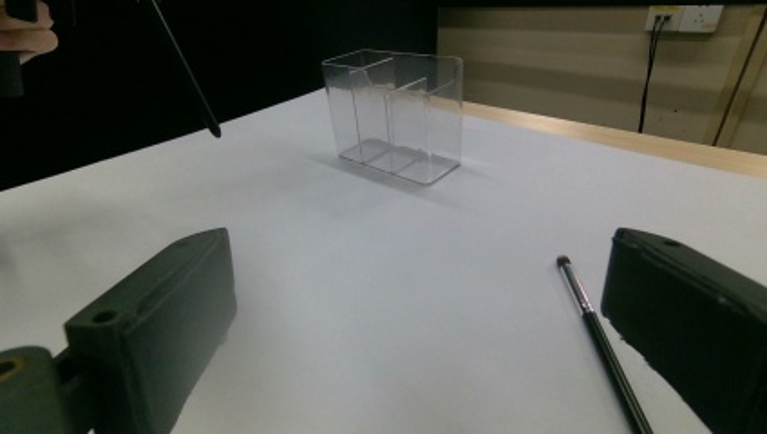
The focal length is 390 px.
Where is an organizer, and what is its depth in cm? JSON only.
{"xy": [395, 91], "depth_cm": 32.8}
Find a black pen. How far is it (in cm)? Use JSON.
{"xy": [632, 409], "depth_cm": 16.9}
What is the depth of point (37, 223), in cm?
37.5
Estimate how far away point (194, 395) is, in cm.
20.1
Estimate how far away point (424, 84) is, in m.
0.366
